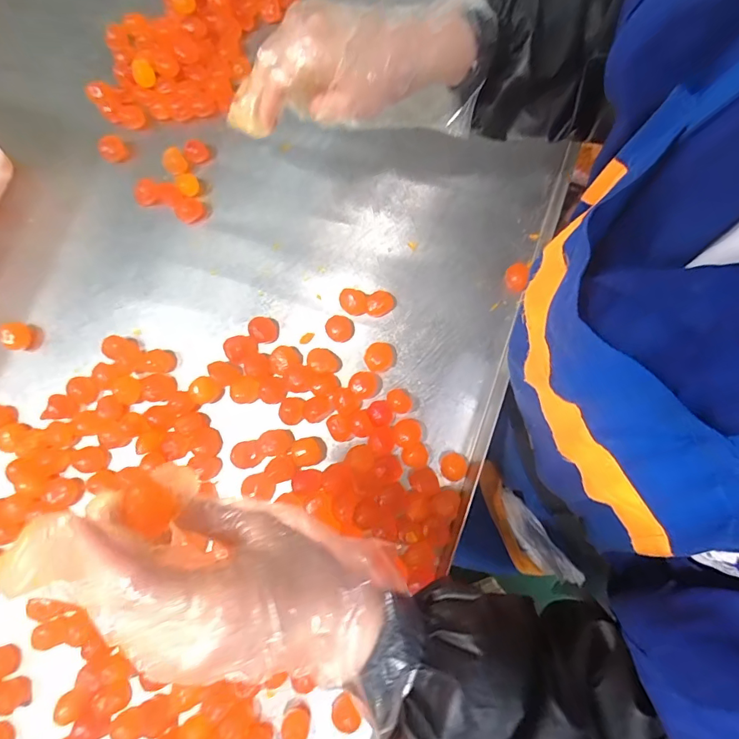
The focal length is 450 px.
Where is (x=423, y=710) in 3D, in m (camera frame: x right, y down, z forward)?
(0.025, 0.159, 0.212)

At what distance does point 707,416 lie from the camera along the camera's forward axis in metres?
0.179

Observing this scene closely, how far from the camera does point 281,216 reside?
0.468 metres

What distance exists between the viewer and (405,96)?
12.16 inches

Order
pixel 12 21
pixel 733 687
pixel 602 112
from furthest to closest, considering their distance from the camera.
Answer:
pixel 12 21 → pixel 602 112 → pixel 733 687

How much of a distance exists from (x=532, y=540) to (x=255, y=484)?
0.828 feet

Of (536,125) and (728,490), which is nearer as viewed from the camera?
(728,490)

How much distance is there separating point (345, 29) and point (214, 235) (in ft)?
0.801

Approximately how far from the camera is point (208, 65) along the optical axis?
1.604 ft

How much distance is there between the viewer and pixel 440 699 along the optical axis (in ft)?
0.691

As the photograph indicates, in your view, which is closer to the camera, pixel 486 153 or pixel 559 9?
pixel 559 9

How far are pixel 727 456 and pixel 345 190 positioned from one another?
1.311 ft

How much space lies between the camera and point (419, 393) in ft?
1.379

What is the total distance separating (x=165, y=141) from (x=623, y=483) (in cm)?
54.3

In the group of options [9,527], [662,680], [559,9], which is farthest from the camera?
[9,527]

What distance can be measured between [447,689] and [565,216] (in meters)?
0.377

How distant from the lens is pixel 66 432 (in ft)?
1.398

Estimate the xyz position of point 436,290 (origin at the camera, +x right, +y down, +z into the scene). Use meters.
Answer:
(0.066, -0.078, 0.437)

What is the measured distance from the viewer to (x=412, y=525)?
1.256 feet

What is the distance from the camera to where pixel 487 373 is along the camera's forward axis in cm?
42.1

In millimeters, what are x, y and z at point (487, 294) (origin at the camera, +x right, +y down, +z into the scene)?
(115, -74, 432)

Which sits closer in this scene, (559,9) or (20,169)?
(559,9)

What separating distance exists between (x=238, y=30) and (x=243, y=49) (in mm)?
19
